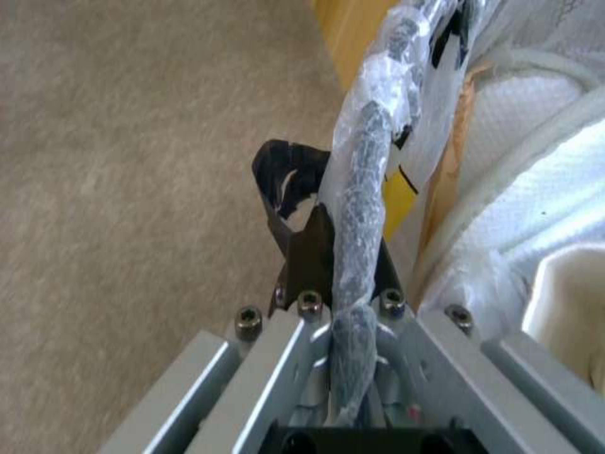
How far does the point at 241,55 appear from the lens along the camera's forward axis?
1.737ft

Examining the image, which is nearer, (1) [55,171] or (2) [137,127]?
(1) [55,171]

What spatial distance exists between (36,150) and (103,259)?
143 millimetres

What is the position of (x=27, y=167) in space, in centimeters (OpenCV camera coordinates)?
(-34.5, -5.8, 38.3)

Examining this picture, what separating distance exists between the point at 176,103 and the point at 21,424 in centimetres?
34.6

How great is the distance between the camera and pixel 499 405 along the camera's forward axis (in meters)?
0.063

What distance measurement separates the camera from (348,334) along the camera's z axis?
0.095 m

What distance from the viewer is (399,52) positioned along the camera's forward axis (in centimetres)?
11.6

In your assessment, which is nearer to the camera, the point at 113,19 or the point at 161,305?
the point at 161,305

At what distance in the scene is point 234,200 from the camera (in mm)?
450

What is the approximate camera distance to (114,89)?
0.446 meters

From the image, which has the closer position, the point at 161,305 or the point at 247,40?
the point at 161,305

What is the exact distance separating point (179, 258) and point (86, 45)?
0.287m

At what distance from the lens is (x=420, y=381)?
0.086m

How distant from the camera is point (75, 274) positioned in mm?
365

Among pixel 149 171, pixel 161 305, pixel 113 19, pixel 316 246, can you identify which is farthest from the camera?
pixel 113 19

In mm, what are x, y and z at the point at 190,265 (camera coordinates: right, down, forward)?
(-147, 36, 407)

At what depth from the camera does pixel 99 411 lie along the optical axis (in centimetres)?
33.5

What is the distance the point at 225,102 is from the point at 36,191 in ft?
0.867

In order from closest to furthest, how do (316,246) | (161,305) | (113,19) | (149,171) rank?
(316,246) → (161,305) → (149,171) → (113,19)

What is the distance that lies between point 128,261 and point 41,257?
9.2 cm

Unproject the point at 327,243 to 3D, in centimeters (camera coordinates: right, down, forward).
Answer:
(1.0, 0.4, 11.8)

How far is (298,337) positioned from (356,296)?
25 millimetres
